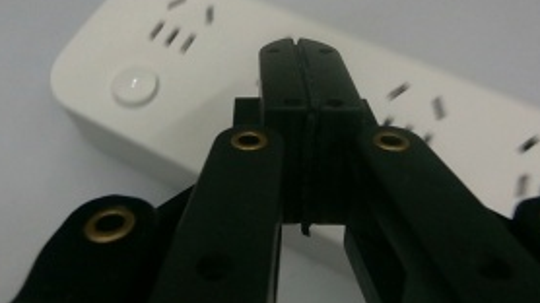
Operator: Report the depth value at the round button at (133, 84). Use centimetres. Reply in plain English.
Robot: The round button at (133, 84) sits 13.7 centimetres from the camera.
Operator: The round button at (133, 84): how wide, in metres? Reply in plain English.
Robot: Side to side, the width of the round button at (133, 84) is about 0.015 metres.
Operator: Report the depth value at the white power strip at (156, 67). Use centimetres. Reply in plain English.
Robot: The camera is separated from the white power strip at (156, 67) by 14.2 centimetres.
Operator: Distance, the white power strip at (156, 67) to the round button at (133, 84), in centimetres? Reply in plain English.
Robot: The straight-line distance between the white power strip at (156, 67) and the round button at (133, 84) is 1.0 centimetres.
